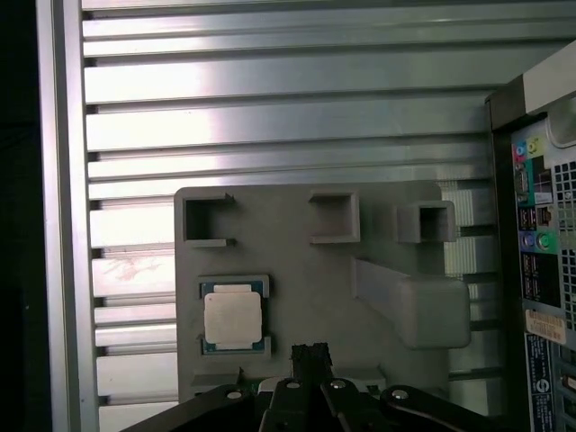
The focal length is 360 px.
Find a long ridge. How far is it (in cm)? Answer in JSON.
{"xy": [409, 301], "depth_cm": 15.0}
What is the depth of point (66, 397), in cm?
28.5
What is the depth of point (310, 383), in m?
0.118
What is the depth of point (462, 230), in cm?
30.1
